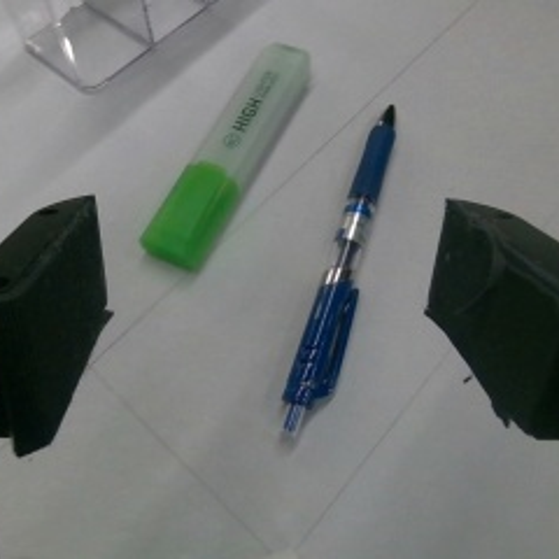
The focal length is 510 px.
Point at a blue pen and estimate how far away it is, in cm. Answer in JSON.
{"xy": [315, 369], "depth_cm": 17.0}
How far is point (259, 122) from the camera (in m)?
0.21
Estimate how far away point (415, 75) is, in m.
0.24
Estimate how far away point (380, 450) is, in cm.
16.6
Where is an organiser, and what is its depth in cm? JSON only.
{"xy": [85, 36], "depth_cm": 26.3}
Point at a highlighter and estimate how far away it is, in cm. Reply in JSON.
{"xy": [185, 227], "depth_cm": 19.4}
